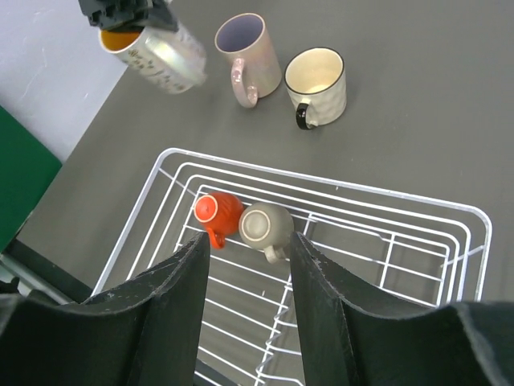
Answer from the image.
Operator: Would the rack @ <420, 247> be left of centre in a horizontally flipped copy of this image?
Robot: yes
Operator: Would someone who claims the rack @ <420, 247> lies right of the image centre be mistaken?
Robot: no
